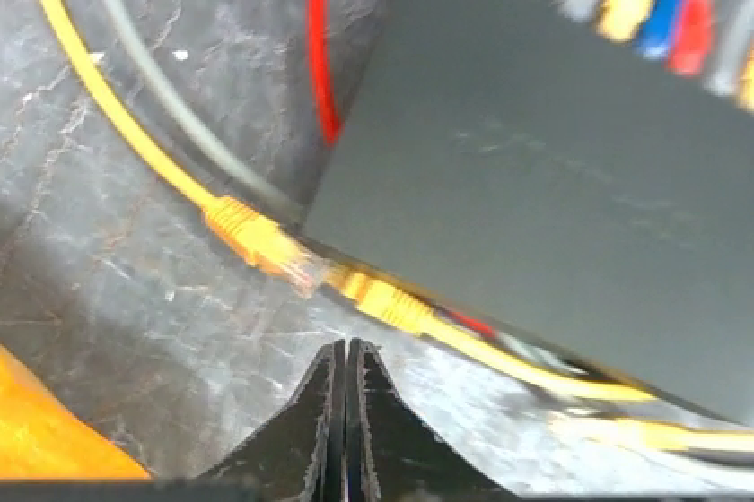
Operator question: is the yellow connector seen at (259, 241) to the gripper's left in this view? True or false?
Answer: true
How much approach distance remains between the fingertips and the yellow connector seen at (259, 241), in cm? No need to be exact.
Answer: around 6 cm
